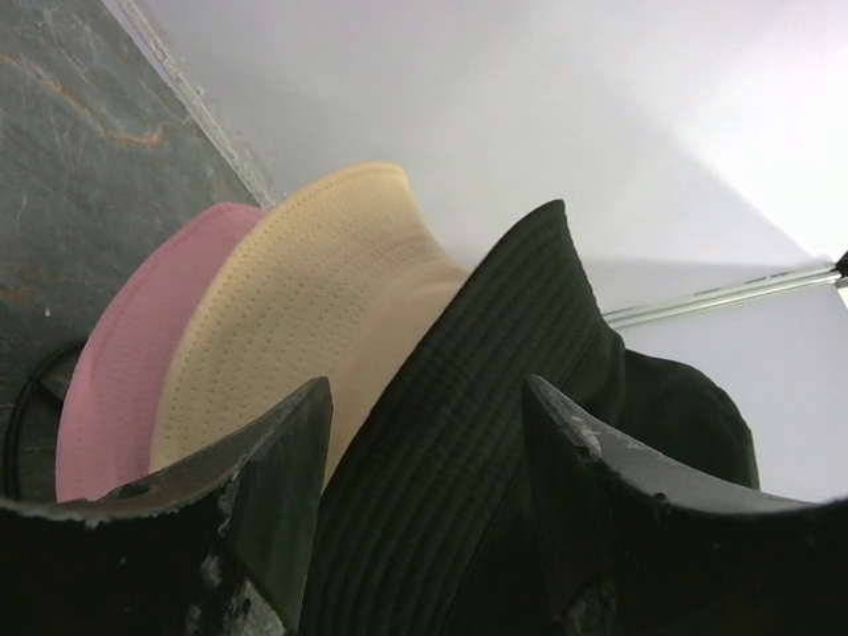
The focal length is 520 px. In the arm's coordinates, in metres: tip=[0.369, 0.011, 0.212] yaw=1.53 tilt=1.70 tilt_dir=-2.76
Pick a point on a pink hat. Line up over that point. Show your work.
Pink hat: at (107, 423)
Going straight down, the gripper lands: left of the image
Error right in the image ~ -0.002 m
Error up in the image ~ 0.029 m
Image right, in the arm's axes = (cos(yaw), sin(yaw)) = (cos(1.53), sin(1.53)) = (0.041, 0.999)
Image up, in the arm's axes = (-sin(yaw), cos(yaw)) = (-0.999, 0.041)
Move = error right * image right + error up * image up = -0.002 * (0.041, 0.999) + 0.029 * (-0.999, 0.041) = (-0.029, -0.001) m
New position = tip + move = (0.369, 0.011) + (-0.029, -0.001) = (0.340, 0.010) m
Length of the move = sqrt((-0.029)**2 + (-0.001)**2) = 0.029 m
Lined up before the move (within 0.02 m)? 0.029 >= 0.02, so no
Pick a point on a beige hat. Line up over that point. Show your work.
Beige hat: at (334, 288)
Going straight down, the gripper lands: left of the image
Error right in the image ~ -0.012 m, ignoring height (the point only appears right of the landing spot because of the viewpoint)
Error up in the image ~ 0.074 m
Image right, in the arm's axes = (cos(yaw), sin(yaw)) = (cos(1.53), sin(1.53)) = (0.041, 0.999)
Image up, in the arm's axes = (-sin(yaw), cos(yaw)) = (-0.999, 0.041)
Move = error right * image right + error up * image up = -0.012 * (0.041, 0.999) + 0.074 * (-0.999, 0.041) = (-0.074, -0.009) m
New position = tip + move = (0.369, 0.011) + (-0.074, -0.009) = (0.295, 0.002) m
Length of the move = sqrt((-0.074)**2 + (-0.009)**2) = 0.075 m
Lined up before the move (within 0.02 m)? 0.075 >= 0.02, so no
